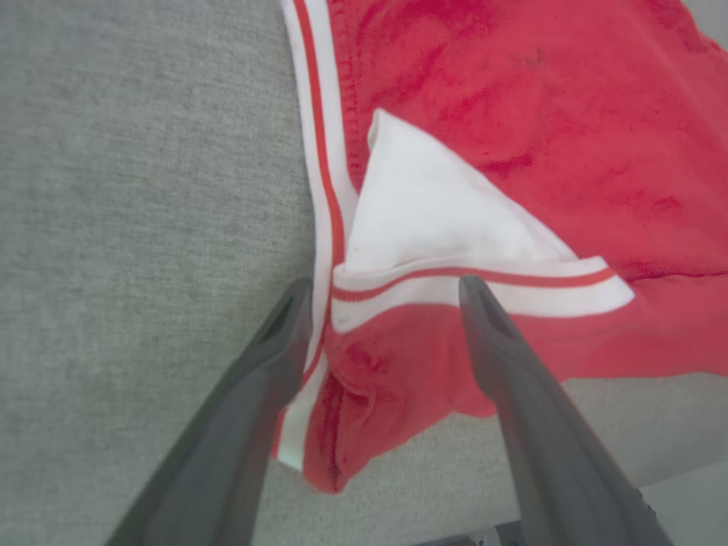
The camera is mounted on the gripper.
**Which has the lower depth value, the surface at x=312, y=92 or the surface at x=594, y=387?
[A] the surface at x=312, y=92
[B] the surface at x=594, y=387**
A

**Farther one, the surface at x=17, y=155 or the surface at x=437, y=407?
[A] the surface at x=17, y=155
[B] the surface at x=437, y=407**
B

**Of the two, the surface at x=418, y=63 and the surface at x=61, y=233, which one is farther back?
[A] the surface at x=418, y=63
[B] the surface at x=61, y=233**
A

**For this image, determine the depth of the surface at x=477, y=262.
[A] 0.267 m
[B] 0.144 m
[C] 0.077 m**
B

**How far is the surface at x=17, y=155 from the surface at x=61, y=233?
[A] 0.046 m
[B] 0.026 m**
B

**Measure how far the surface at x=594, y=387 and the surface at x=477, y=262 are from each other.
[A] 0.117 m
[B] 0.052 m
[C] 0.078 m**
A

